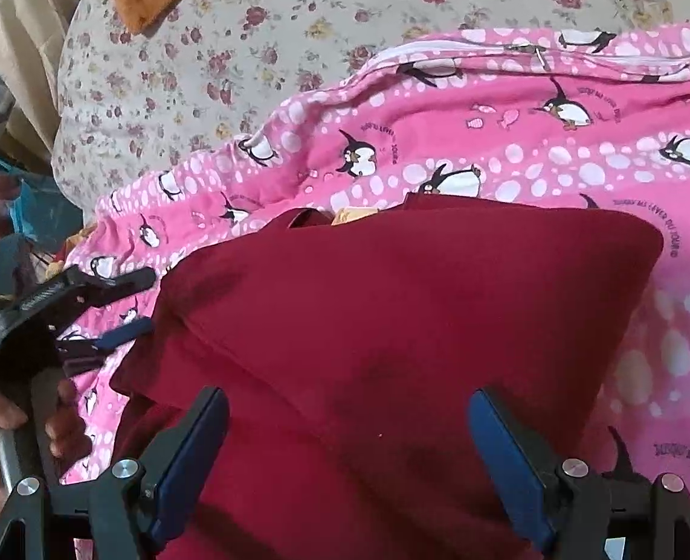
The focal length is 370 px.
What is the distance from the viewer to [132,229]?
55.0cm

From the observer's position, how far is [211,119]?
0.415 meters

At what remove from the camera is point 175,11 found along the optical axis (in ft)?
1.143

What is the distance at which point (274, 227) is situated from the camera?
325 mm

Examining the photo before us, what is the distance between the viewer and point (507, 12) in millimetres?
224

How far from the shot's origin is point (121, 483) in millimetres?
63

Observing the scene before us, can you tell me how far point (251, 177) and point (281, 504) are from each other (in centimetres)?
33.4

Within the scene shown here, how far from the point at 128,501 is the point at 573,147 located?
291mm

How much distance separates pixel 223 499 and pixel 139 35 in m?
0.573

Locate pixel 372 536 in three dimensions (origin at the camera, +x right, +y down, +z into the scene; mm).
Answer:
(11, 102, 122)

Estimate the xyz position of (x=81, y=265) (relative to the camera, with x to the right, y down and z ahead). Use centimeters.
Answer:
(-44.8, -3.0, 51.9)

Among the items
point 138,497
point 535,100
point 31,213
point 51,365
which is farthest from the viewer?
point 31,213

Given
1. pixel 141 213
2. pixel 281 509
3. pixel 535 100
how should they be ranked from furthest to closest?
pixel 141 213, pixel 535 100, pixel 281 509

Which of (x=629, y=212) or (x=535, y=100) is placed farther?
(x=535, y=100)

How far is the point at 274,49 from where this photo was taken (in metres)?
0.334

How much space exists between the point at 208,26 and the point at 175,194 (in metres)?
0.229

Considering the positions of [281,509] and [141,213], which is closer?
[281,509]

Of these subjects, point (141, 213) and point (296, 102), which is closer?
point (296, 102)

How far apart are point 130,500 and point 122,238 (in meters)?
0.617

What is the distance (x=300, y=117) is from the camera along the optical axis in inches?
12.36

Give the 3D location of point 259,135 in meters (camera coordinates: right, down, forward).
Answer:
(-0.083, -0.142, 0.339)

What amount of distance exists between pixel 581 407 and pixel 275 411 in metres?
0.151

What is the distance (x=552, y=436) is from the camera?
0.345 feet
